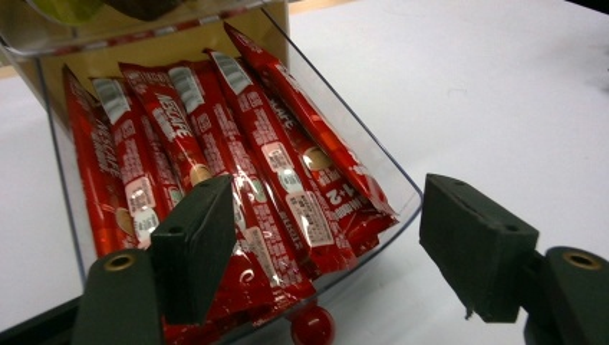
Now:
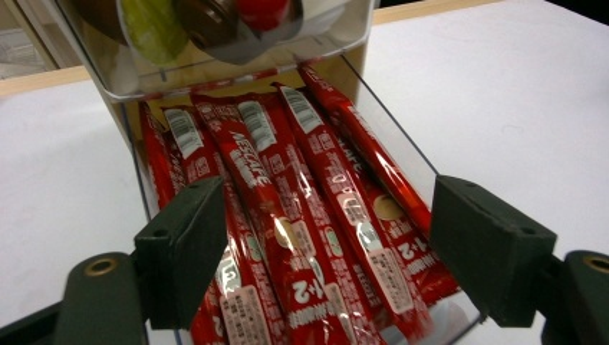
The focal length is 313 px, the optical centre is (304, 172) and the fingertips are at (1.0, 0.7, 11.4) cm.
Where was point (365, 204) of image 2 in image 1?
[289, 153]
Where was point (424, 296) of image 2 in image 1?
[349, 237]
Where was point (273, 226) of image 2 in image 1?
[189, 172]
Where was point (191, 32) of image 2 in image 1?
out of view
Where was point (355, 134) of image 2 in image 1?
[282, 90]
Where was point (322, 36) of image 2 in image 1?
out of view
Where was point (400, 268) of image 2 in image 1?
[321, 209]
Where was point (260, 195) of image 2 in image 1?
[179, 145]
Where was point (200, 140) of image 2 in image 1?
[127, 105]
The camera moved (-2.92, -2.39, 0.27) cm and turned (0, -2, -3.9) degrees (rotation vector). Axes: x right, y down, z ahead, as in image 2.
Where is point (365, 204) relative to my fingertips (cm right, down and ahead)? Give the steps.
Same point in image 1: (289, 153)
Lens distortion: small
Corrected for the turn = (289, 153) rotated by (0, 2, 3.9) degrees = (301, 152)
Shift in x = 301 - 365 = -64 px
Pixels from centre = 301 - 304 = -3 px
Depth = (focal length * move right - pixels from centre * move ahead) / shift = (313 * (-2.92) - (-3) * 0.27) / (-64) = (-913.96 - (-0.81)) / (-64) = -913.15 / (-64) = 14.3 cm
Right of the camera = (x - centre x) * depth / focal length = (365 - 304) * 14.3 / 313 = 2.8 cm
Down from the camera = (y - centre y) * depth / focal length = (204 - 172) * 14.3 / 313 = 1.5 cm
From the fingertips = (right, down, depth) - fingertips = (2.8, 1.5, 14.3) - (1.0, 0.7, 11.4) = (1.8, 0.8, 2.9) cm
Would the fingertips close on that exact spot? no
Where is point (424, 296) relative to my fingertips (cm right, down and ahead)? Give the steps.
Same point in image 1: (349, 237)
Lens distortion: small
Corrected for the turn = (349, 237) rotated by (0, 2, 3.9) degrees = (356, 241)
Shift in x = 356 - 424 = -68 px
Pixels from centre = 356 - 304 = 52 px
Depth = (focal length * move right - pixels from centre * move ahead) / shift = (313 * (-2.92) - 52 * 0.27) / (-68) = (-913.96 - 14.04) / (-68) = -928 / (-68) = 13.6 cm
Right of the camera = (x - centre x) * depth / focal length = (424 - 304) * 13.6 / 313 = 5.2 cm
Down from the camera = (y - centre y) * depth / focal length = (296 - 172) * 13.6 / 313 = 5.4 cm
From the fingertips = (right, down, depth) - fingertips = (5.2, 5.4, 13.6) - (1.0, 0.7, 11.4) = (4.2, 4.7, 2.2) cm
Would the fingertips close on that exact spot? no
